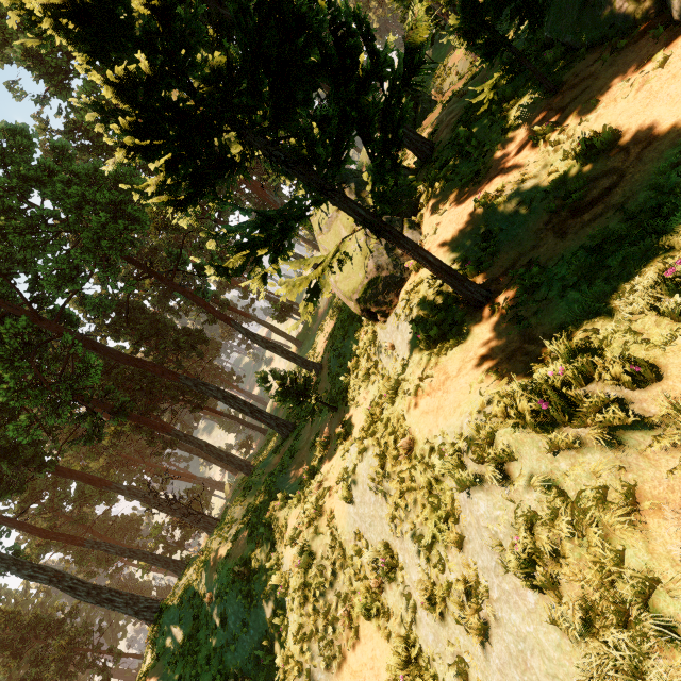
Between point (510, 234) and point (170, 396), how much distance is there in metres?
37.7

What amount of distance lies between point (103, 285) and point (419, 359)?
22.3m

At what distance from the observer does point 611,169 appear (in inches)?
219

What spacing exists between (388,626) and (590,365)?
6.51 meters

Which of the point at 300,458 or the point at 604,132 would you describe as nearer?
the point at 604,132

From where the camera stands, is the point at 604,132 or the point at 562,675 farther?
the point at 604,132

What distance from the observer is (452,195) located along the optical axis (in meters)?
9.52

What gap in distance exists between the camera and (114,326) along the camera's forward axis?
112 feet

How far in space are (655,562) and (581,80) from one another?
8829mm

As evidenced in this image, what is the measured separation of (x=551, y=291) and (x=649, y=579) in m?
3.97

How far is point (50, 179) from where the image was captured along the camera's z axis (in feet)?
52.7

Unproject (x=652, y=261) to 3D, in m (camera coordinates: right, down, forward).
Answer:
(3.88, -0.98, 4.23)

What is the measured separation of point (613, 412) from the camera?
10.5ft

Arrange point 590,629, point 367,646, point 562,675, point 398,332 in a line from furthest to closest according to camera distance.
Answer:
point 398,332
point 367,646
point 562,675
point 590,629

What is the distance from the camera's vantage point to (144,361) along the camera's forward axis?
61.3 ft

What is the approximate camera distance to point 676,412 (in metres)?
3.00

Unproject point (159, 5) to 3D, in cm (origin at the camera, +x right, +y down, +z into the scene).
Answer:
(-201, -371, 378)

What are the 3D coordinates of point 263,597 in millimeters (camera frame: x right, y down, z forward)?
(-2682, 8932, 11836)

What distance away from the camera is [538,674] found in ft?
10.6

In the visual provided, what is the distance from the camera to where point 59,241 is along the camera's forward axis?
16125mm

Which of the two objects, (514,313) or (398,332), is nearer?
(514,313)

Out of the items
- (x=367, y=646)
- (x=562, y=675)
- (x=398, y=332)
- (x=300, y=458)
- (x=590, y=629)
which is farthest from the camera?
(x=300, y=458)

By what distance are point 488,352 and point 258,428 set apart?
4051 centimetres
